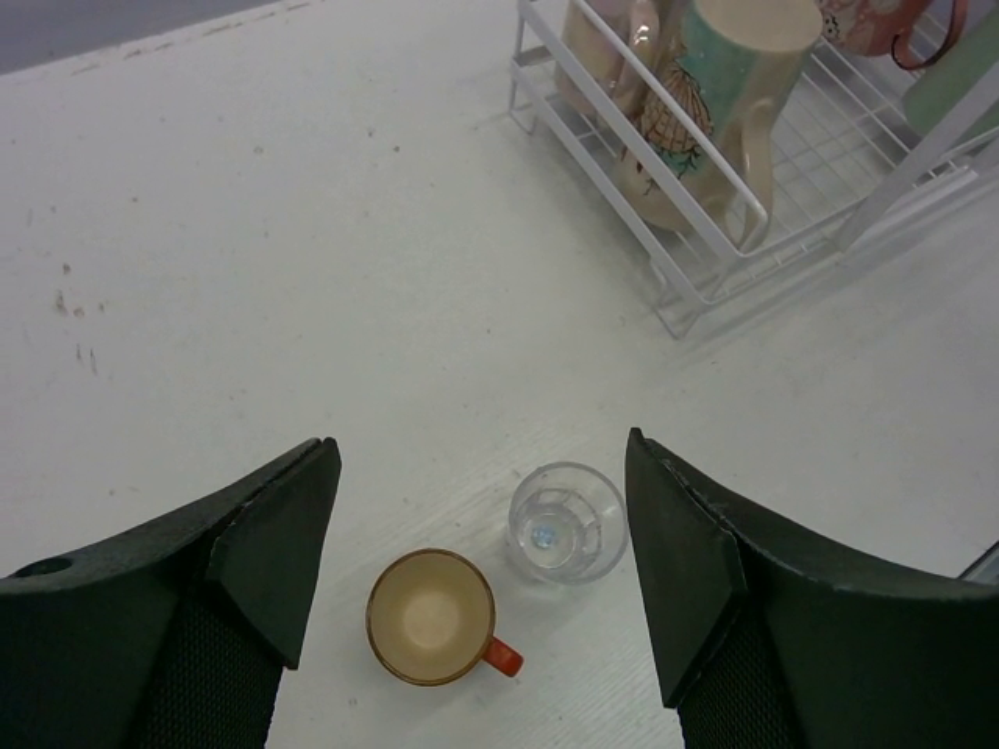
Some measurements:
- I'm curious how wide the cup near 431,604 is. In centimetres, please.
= 6.3
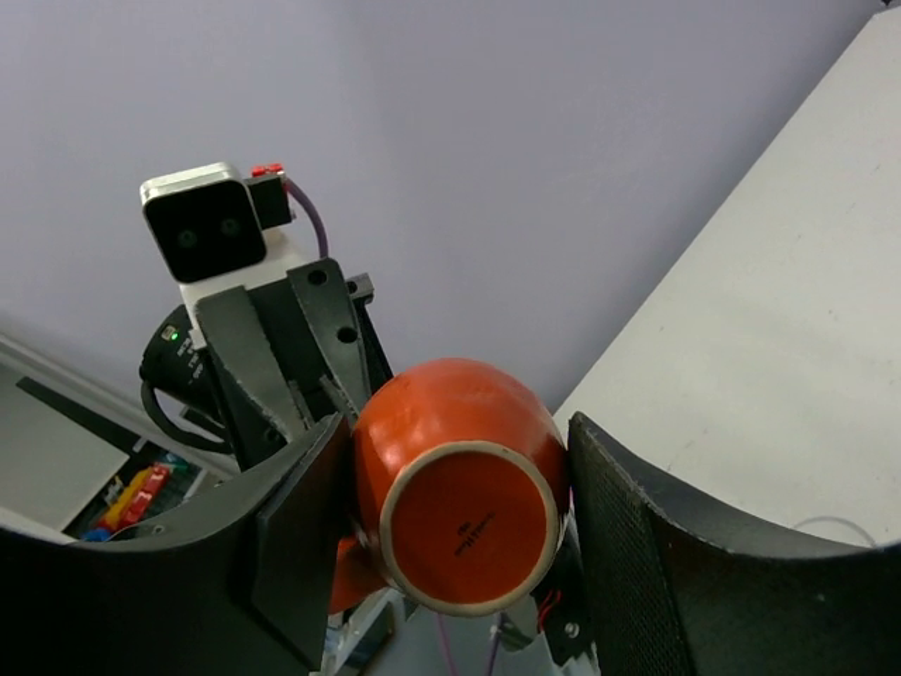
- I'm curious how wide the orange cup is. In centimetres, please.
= 5.0
